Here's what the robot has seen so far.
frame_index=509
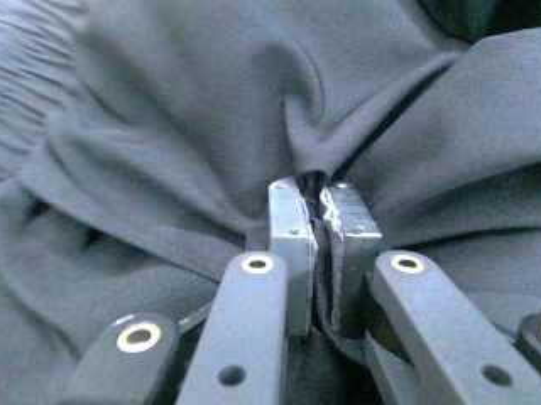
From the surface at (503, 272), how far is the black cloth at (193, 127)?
~10.1 centimeters
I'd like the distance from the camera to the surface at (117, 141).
About 13.5 centimeters.
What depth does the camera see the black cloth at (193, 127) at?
Maybe 12.8 centimeters.
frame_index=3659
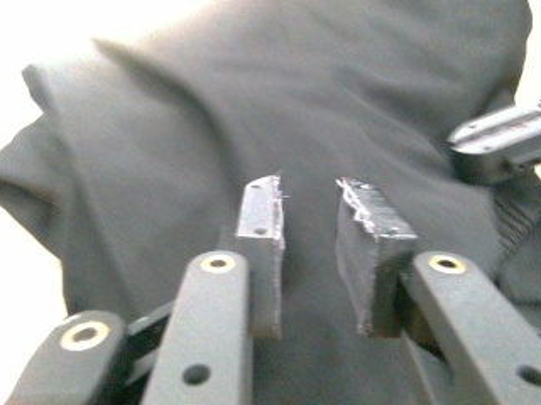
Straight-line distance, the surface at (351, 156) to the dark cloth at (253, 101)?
That's roughly 5.8 centimeters.
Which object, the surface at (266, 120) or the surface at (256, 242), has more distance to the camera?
The surface at (266, 120).
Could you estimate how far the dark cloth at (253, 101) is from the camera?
I'd estimate 19.0 centimeters.
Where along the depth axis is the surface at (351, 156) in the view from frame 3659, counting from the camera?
I'd say 18.1 centimeters.
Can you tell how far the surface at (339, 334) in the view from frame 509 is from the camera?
It's about 8.8 centimeters away.
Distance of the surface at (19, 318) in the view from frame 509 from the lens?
That's 10.7 centimeters.
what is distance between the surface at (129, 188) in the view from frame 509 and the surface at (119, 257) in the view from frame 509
Close to 2.4 centimeters.
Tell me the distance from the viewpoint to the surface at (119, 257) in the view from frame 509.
Roughly 12.1 centimeters.
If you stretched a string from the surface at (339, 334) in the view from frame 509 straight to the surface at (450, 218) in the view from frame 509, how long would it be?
They're about 4.0 centimeters apart.
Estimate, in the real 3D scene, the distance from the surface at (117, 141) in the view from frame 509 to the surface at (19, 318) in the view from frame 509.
About 6.6 centimeters apart.
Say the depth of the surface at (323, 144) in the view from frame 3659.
I'd estimate 18.3 centimeters.
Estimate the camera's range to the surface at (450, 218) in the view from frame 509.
9.2 centimeters.
